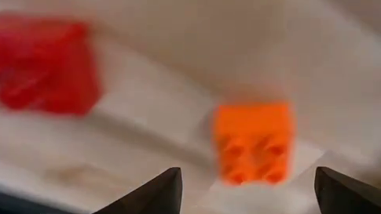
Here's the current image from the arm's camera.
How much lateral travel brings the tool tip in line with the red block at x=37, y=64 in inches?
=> left by 3.0 inches
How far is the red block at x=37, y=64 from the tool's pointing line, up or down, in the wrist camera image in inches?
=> up by 1.9 inches
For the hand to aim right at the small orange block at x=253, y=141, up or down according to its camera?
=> up
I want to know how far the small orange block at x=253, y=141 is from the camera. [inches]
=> 4.3 inches
